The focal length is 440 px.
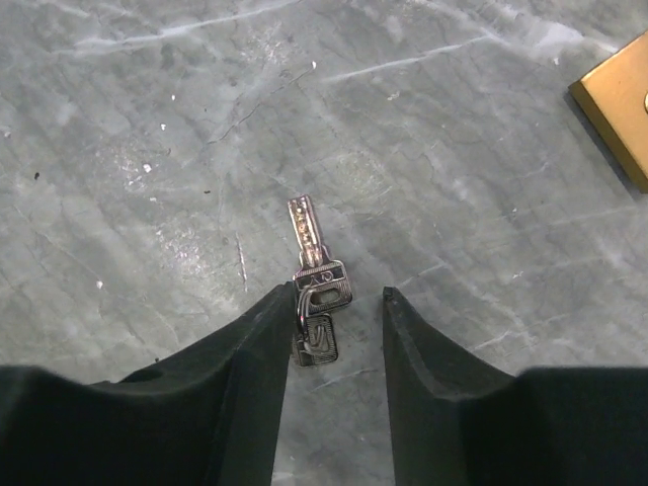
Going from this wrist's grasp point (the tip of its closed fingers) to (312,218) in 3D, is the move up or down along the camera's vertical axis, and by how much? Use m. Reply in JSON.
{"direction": "up", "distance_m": 0.027}

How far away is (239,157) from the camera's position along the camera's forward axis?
155mm

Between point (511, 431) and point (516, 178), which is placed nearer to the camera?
point (511, 431)

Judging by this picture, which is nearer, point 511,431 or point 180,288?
point 511,431

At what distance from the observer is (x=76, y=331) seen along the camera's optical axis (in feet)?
0.531

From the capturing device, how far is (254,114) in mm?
154

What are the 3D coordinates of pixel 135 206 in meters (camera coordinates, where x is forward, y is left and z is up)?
(0.158, 0.066, 0.013)

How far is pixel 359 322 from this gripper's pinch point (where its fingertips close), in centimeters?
1.4

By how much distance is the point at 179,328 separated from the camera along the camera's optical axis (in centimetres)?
15.9

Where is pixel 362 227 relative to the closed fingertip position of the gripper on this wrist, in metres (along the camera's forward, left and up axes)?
(0.004, -0.009, 0.024)

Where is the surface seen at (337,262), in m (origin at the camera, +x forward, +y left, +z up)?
(0.153, -0.005, -0.007)

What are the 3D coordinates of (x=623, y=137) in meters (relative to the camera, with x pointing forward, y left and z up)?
(0.134, -0.096, 0.034)

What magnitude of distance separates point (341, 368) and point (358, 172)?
0.069 metres

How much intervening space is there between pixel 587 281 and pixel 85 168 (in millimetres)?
182

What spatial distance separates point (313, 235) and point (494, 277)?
0.215 feet

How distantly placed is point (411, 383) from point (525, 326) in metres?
0.101

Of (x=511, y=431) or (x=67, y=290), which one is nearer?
(x=511, y=431)

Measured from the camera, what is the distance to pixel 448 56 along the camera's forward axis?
0.489 ft

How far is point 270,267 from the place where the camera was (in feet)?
0.512

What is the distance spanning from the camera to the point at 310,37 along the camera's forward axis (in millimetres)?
152

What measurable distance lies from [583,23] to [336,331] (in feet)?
0.452

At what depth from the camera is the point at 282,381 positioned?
0.387 ft

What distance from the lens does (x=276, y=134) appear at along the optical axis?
0.154m

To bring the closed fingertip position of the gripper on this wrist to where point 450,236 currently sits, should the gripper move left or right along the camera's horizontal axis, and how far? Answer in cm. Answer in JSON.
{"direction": "right", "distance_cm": 4.0}

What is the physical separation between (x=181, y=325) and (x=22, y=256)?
2.42 inches
